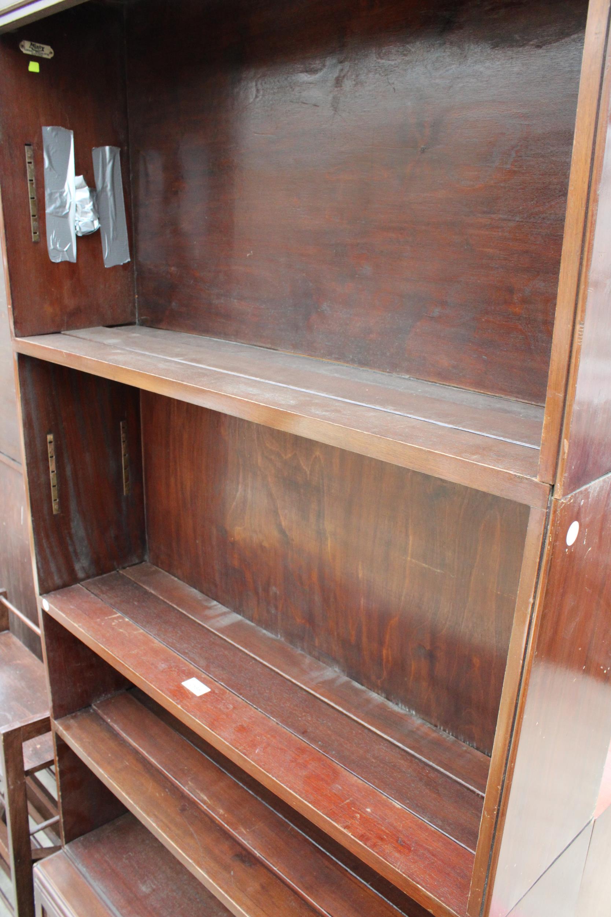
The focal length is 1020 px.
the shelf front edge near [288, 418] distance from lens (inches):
55.7
